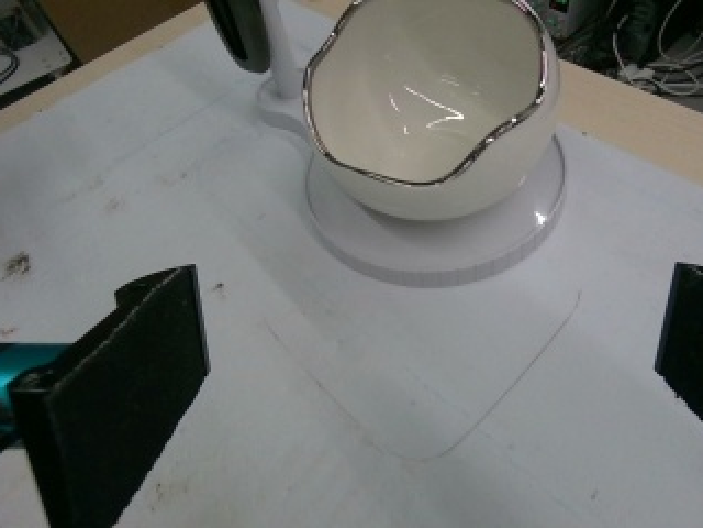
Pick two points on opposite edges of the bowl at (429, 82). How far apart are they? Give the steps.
Real size ~ 12.4 cm
Opposite edges: (304, 110), (554, 110)
Size in pixels = 554 - 304 = 250 px
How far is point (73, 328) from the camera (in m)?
0.290
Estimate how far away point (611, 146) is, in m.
0.317
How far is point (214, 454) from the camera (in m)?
0.233
